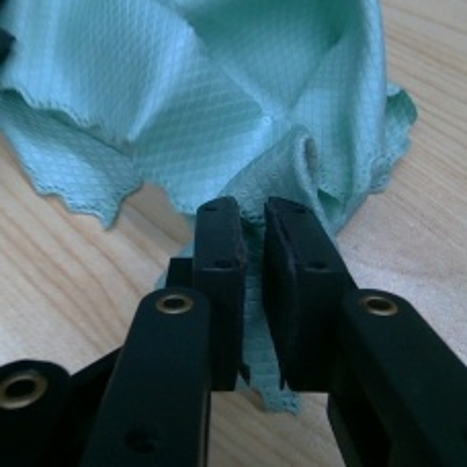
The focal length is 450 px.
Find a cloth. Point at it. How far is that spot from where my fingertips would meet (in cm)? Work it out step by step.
Where the fingertips would meet: pixel (249, 247), depth ≈ 11.2 cm
Cloth: pixel (265, 125), depth ≈ 12.6 cm
Forward = object depth - fingertip depth = 12.6 - 11.2 = 1.4 cm
Right of the fingertips ≈ 0.6 cm
Down from the fingertips ≈ -3.3 cm
Straight-line distance = √(forward² + right² + down²) = √(1.4² + 0.6² + (-3.3)²) = 3.6 cm
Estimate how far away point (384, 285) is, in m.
0.12
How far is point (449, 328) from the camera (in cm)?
11.7
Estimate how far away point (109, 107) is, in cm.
12.0
